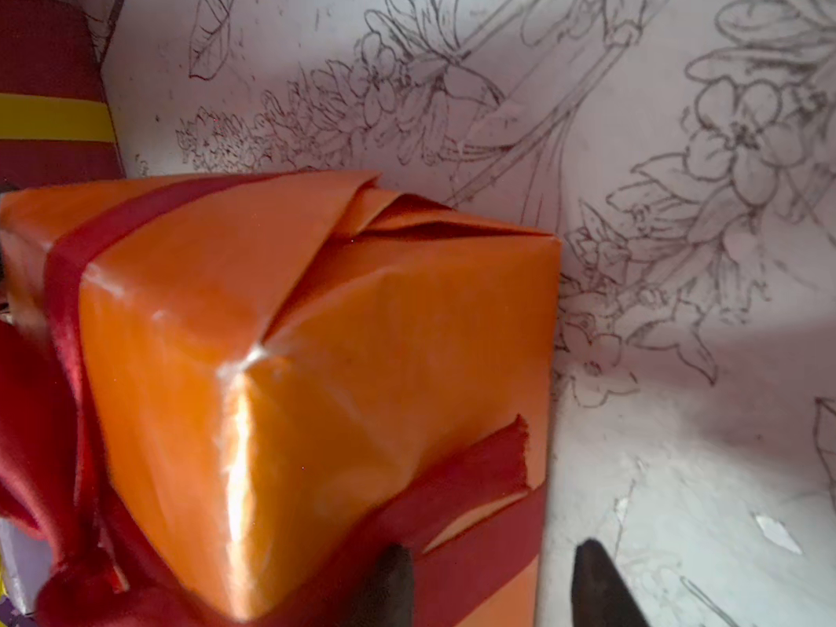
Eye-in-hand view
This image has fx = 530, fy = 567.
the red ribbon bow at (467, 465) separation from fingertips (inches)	0.7
